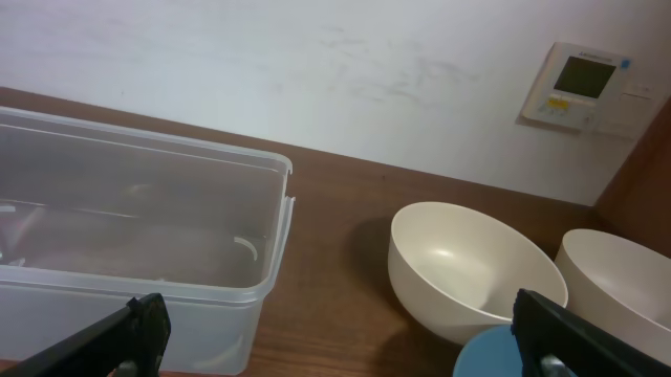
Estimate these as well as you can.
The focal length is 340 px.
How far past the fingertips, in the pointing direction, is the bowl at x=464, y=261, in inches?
Estimated 10.2 inches.
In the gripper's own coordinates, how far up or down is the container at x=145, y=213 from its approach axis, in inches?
Move the gripper 4.0 inches down.
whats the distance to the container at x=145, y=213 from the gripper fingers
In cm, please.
I estimate 33.0 centimetres.
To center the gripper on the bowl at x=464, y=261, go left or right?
Right for the bowl at x=464, y=261.
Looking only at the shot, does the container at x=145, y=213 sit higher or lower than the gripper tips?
In the shot, the container at x=145, y=213 appears higher than the gripper tips.
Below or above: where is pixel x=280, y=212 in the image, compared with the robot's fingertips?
In the image, pixel x=280, y=212 is above the robot's fingertips.
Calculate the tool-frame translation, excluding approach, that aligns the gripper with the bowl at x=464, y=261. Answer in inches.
Move the gripper 6.1 inches right and 6.9 inches down.
